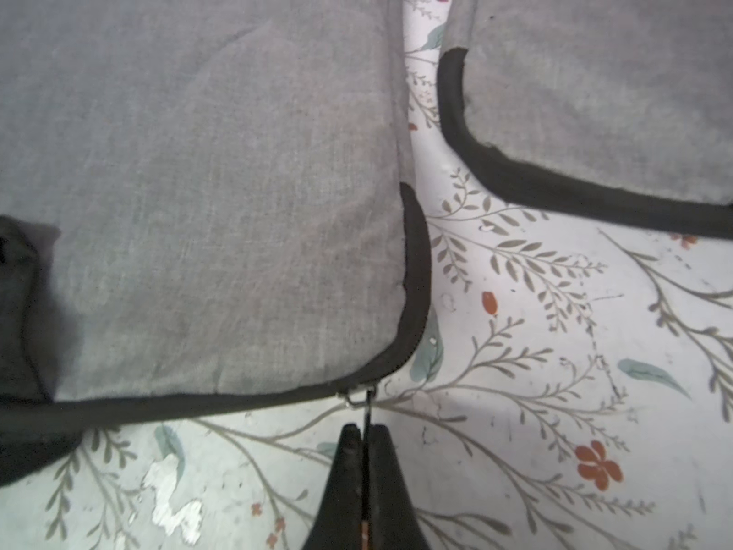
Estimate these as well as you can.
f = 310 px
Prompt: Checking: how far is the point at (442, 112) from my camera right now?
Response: The camera is 146 millimeters from the point at (442, 112).

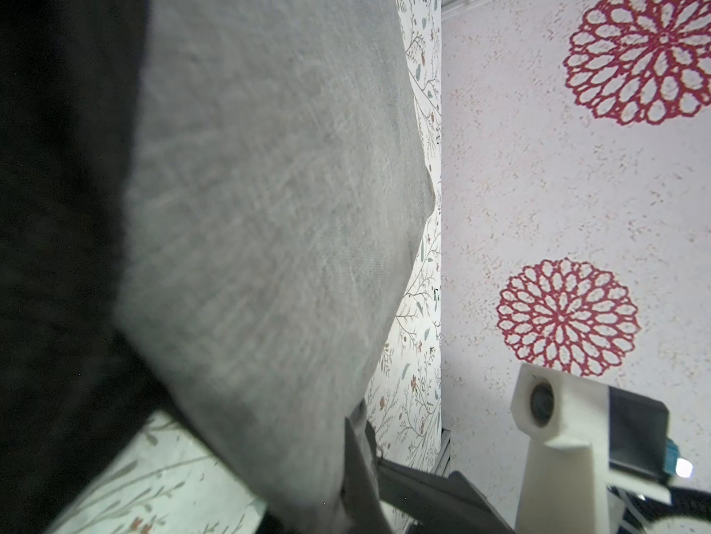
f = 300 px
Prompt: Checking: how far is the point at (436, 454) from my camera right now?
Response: The camera is 474 millimeters from the point at (436, 454).

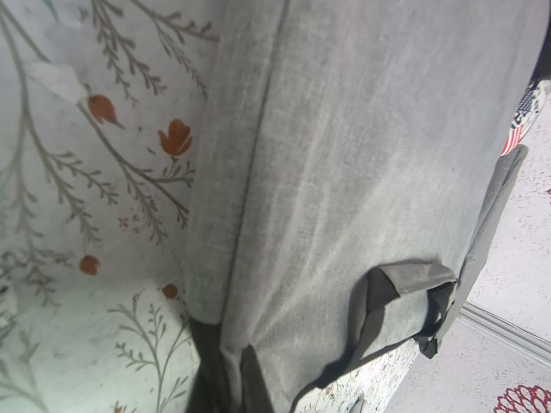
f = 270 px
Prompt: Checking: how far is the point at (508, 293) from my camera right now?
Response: The camera is 805 millimeters from the point at (508, 293).

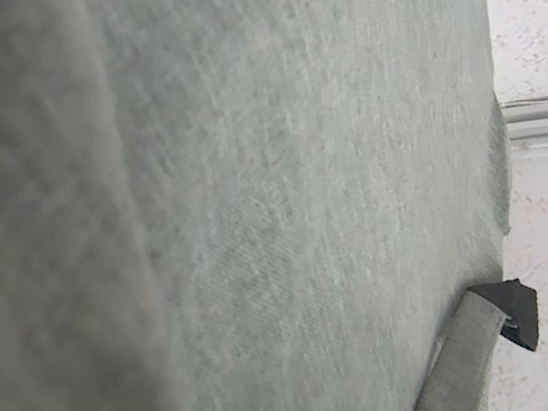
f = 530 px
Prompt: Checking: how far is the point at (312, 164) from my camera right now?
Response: The camera is 126 millimeters from the point at (312, 164).

